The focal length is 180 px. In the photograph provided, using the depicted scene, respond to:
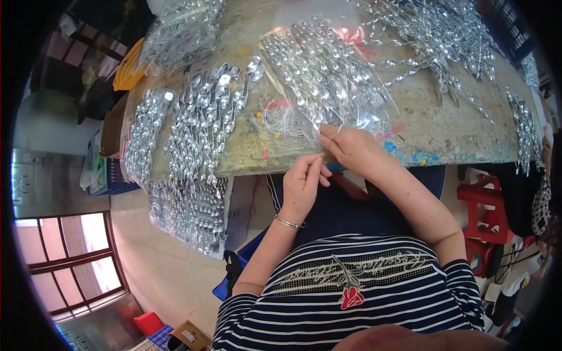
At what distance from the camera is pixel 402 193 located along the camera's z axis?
0.759 ft

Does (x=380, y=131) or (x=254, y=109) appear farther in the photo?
(x=254, y=109)

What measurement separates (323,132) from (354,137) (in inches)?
2.26

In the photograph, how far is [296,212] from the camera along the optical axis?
300 millimetres

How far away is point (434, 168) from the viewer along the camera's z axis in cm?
34.8

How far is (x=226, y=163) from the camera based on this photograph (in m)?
0.383

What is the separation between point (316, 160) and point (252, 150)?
14.7cm

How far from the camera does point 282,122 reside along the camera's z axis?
36.1 cm

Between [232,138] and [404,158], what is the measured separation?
1.209 feet

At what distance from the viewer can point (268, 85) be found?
371 millimetres

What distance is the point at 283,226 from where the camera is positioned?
309 mm

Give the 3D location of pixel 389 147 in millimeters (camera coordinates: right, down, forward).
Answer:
(202, -52, 322)

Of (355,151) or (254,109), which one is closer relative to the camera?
(355,151)

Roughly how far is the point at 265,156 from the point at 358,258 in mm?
261

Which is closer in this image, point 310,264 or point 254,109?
point 310,264

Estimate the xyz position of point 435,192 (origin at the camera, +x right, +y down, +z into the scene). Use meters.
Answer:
(0.369, 0.048, 0.344)

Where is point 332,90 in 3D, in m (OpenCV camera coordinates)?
(0.084, -0.161, 0.318)

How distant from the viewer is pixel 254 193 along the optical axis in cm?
103.9

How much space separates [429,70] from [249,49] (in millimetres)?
474

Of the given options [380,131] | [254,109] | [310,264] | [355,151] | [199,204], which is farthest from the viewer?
[199,204]

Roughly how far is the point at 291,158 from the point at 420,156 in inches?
10.86

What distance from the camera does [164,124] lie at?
0.431 metres

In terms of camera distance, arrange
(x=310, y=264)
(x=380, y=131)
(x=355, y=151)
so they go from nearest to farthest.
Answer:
(x=310, y=264), (x=355, y=151), (x=380, y=131)
